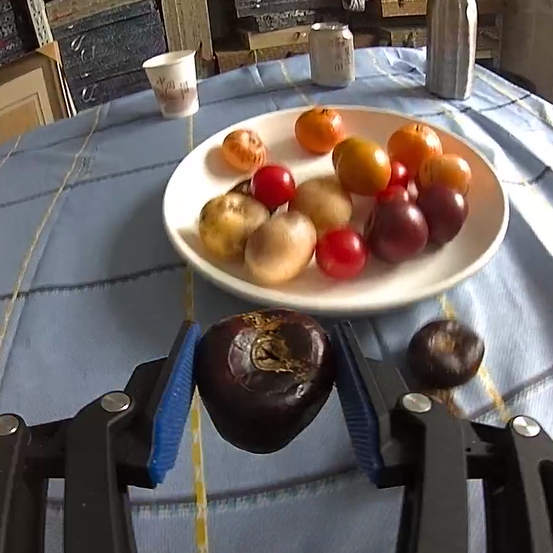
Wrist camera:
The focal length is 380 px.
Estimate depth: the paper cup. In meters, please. 0.450
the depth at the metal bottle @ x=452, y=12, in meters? 0.381
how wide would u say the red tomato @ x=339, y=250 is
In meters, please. 0.030
